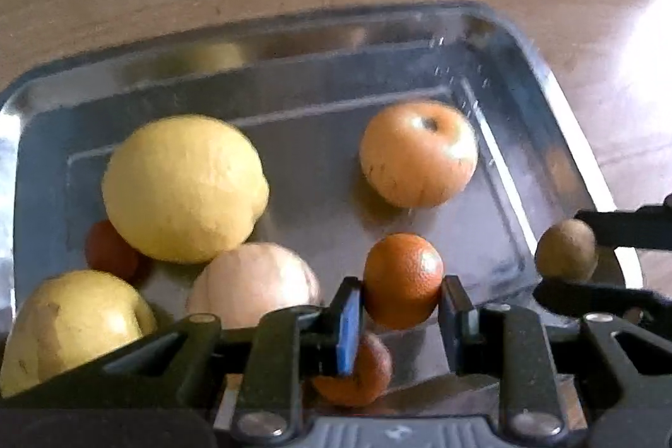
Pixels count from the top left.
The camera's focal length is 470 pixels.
> In the camera image, the yellow pear is present on which side of the pale fruit at [253, 283]: right or left?
Left
> Turning the camera which way, right or left, would succeed in moving the yellow pear toward the centre of the frame?
Left
> If the pale fruit at [253, 283] were pushed toward the right edge of the photo, would it get horizontally farther from the orange-yellow apple?
No
> Which is nearer to bumping into the top border of the picture: the pale fruit at [253, 283] or the orange-yellow apple?
The orange-yellow apple
